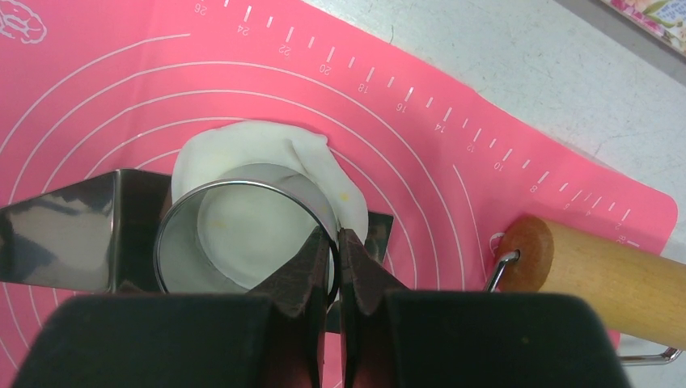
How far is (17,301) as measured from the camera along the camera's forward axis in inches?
7.12

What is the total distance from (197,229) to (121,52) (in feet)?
0.276

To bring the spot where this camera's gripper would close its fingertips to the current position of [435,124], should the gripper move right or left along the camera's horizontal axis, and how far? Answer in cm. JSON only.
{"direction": "right", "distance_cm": 4.6}

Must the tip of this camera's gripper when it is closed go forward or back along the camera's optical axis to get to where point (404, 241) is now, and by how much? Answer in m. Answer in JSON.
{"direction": "forward", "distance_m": 0.025}

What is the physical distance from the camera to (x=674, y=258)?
0.184 meters

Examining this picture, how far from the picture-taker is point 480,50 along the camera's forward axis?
154mm

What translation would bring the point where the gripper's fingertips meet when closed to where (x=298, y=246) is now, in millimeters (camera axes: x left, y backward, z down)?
(17, -19, 7)

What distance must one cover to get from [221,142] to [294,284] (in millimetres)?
97

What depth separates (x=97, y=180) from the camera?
0.162 meters

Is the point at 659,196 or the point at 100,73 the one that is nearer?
the point at 100,73

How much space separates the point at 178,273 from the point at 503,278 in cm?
14.7

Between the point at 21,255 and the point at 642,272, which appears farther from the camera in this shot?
the point at 21,255

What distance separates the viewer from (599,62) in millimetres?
157

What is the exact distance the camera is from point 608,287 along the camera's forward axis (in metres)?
0.143

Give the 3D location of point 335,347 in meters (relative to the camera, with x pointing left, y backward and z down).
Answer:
(0.003, -0.192, 0.085)

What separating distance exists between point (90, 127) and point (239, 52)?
77 millimetres

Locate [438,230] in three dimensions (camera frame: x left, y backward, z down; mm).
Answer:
(-48, -172, 18)

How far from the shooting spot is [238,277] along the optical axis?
0.175m

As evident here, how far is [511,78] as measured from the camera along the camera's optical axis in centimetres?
15.8

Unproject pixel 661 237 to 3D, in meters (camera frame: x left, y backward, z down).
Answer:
(-0.167, -0.180, 0.023)

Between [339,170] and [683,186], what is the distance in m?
0.173

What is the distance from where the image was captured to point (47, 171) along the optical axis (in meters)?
0.163

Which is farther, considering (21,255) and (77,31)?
(21,255)

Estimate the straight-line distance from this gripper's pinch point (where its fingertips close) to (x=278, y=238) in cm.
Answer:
3.2

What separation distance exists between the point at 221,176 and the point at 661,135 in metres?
0.210
